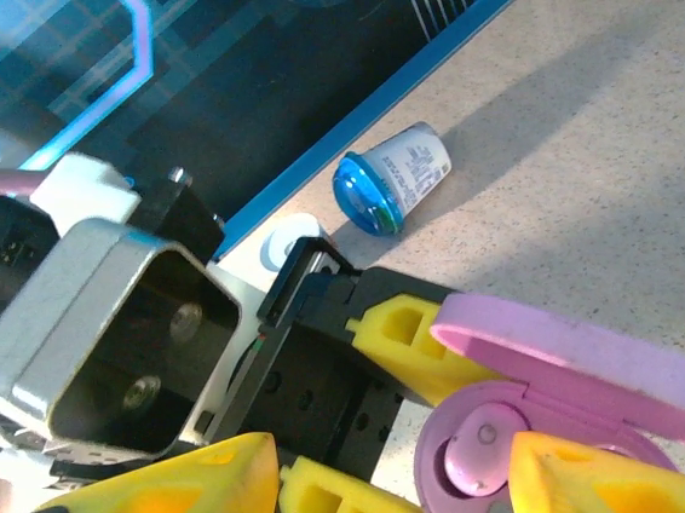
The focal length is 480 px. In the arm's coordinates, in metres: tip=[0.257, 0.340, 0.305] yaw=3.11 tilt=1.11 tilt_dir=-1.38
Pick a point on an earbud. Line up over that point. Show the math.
Earbud: at (482, 442)
Going straight down, the gripper lands at: (429, 478)
Offset right in the image: about 0.014 m
Offset up in the image: about 0.005 m
Image right, in the arm's axes = (cos(yaw), sin(yaw)) = (cos(3.11), sin(3.11)) = (-1.000, 0.032)
Image up, in the arm's axes = (-sin(yaw), cos(yaw)) = (-0.032, -1.000)
Move = offset right * image right + offset up * image up = 0.014 * (-1.000, 0.032) + 0.005 * (-0.032, -1.000) = (-0.014, -0.005) m
New position = tip + move = (0.257, 0.340) + (-0.014, -0.005) = (0.243, 0.335) m
Distance to move = sqrt((-0.014)^2 + (-0.005)^2) = 0.015 m
Lined up to begin with (within 0.02 m)? 0.015 < 0.02, so yes
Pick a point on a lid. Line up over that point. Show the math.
Lid: at (363, 196)
Going straight down, the gripper lands at: (429, 478)
Offset right in the image: about -0.126 m
Offset up in the image: about 0.323 m
Image right, in the arm's axes = (cos(yaw), sin(yaw)) = (cos(3.11), sin(3.11)) = (-1.000, 0.032)
Image up, in the arm's axes = (-sin(yaw), cos(yaw)) = (-0.032, -1.000)
Move = offset right * image right + offset up * image up = -0.126 * (-1.000, 0.032) + 0.323 * (-0.032, -1.000) = (0.116, -0.327) m
New position = tip + move = (0.257, 0.340) + (0.116, -0.327) = (0.373, 0.013) m
Distance to move = sqrt(0.116^2 + (-0.327)^2) = 0.347 m
Lined up to begin with (within 0.02 m)? 0.347 >= 0.02, so no
